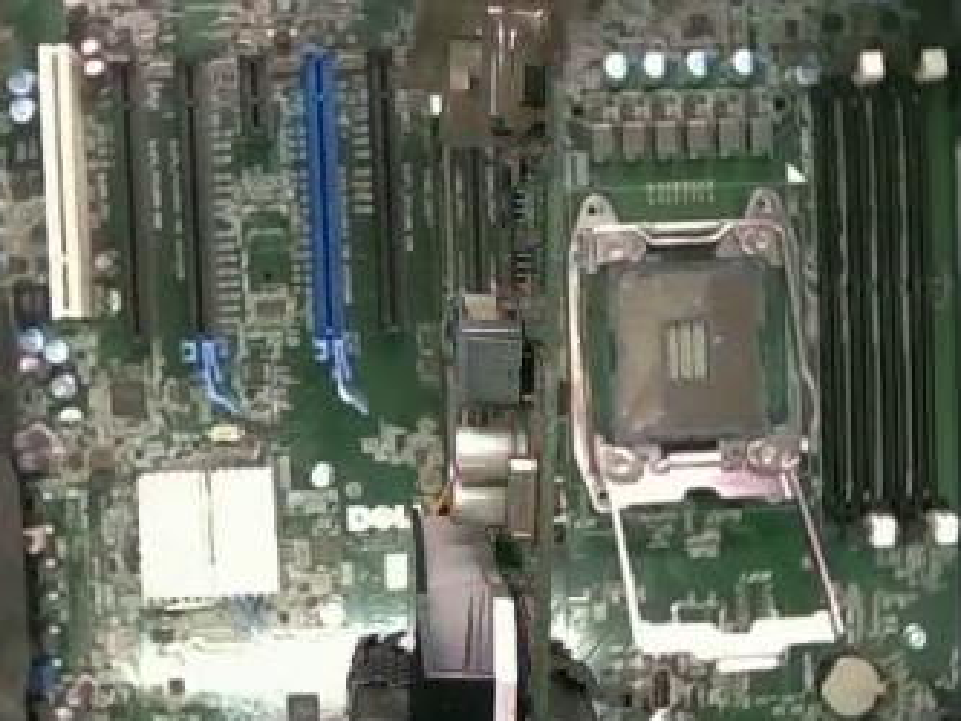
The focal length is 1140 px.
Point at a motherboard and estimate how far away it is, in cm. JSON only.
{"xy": [226, 220], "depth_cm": 37.0}
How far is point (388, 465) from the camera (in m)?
0.373
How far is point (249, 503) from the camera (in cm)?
36.6
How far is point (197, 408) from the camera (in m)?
0.372
